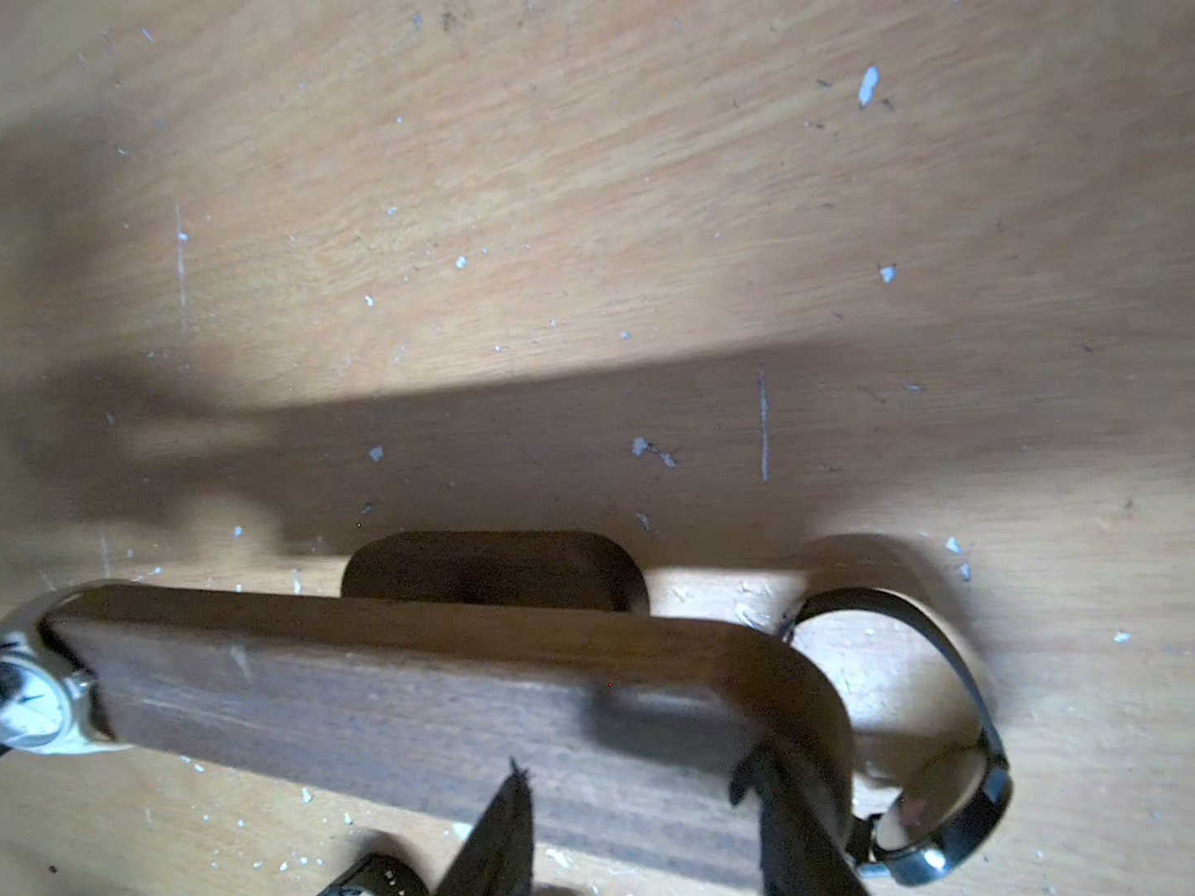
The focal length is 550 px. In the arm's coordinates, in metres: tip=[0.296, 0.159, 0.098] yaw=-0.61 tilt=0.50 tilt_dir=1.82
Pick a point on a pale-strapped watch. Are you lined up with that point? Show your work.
Pale-strapped watch: at (36, 708)
Spot straight below the gripper: (644, 783)
Error right in the picture: about -0.200 m
Error up in the picture: about -0.026 m (as if seen from straight overhead; perspective puts the point's pixel above the landing spot)
Picture right, in the arm's axes = (cos(yaw), sin(yaw)) = (cos(-0.61), sin(-0.61)) = (0.820, -0.573)
Picture up, in the arm's axes = (-sin(yaw), cos(yaw)) = (0.573, 0.820)
Move = error right * picture right + error up * picture up = -0.200 * (0.820, -0.573) + (-0.026) * (0.573, 0.820) = (-0.179, 0.093) m
Target = tip + move = (0.296, 0.159) + (-0.179, 0.093) = (0.117, 0.252) m
Length of the move = sqrt((-0.179)^2 + 0.093^2) = 0.202 m
Lined up (within 0.02 m)? 0.202 >= 0.02, so no
